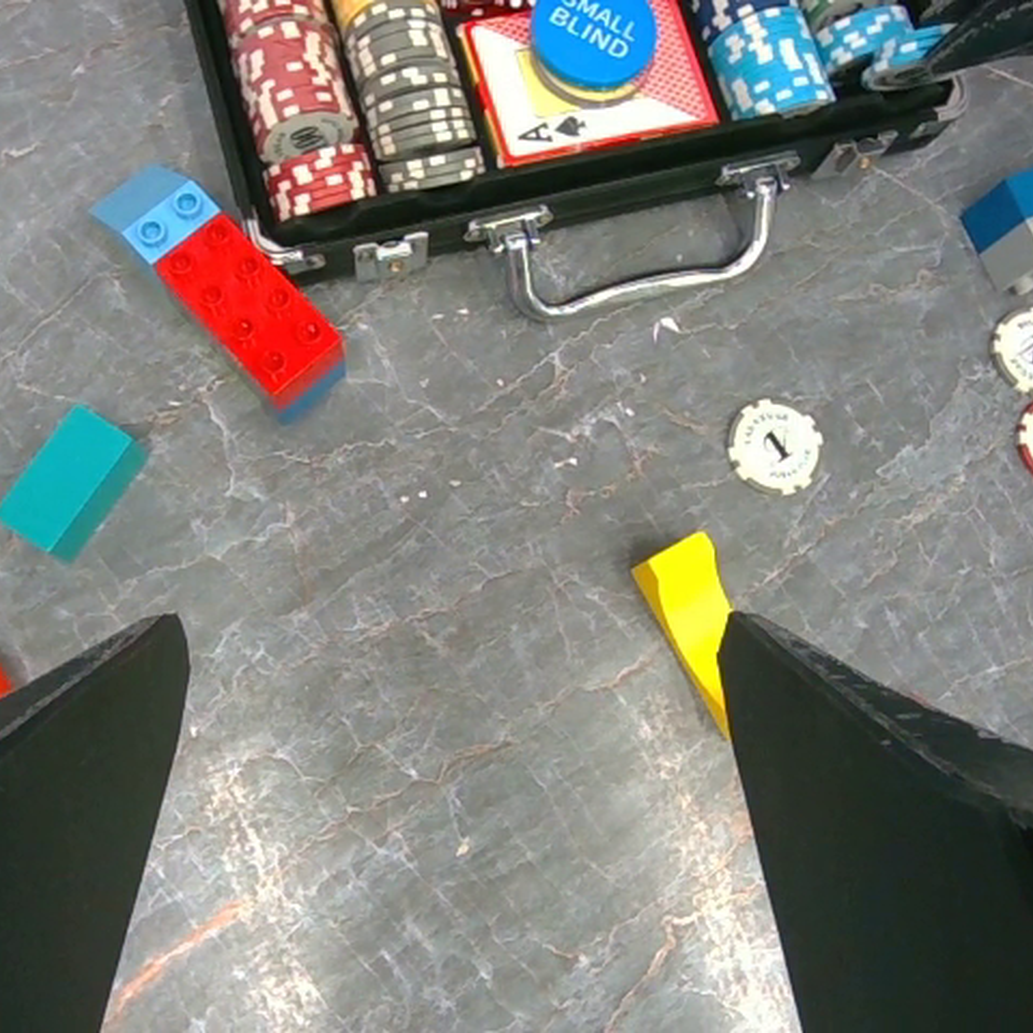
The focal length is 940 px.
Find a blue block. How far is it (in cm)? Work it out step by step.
Pixel: (162, 205)
Edges: (121, 237), (191, 180)
Apparent size = √((191 − 121)² + (237 − 180)²) = 90 px
True size ≈ 3.2 cm
Distance from the camera = focal length × true size / apparent size = 940 × 3.2 / 90 = 33.4 cm
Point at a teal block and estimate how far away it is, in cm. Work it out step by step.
Pixel: (78, 474)
Edges: (29, 541), (116, 426)
Apparent size = √((116 − 29)² + (541 − 426)²) = 144 px
True size ≈ 5.0 cm
Distance from the camera = focal length × true size / apparent size = 940 × 5.0 / 144 = 32.6 cm
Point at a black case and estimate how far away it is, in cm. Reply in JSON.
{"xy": [371, 237], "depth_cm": 34.4}
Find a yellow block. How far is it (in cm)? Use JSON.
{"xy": [681, 582], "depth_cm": 34.5}
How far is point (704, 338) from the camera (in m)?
0.385
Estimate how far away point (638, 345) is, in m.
0.382
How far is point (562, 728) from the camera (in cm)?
35.1
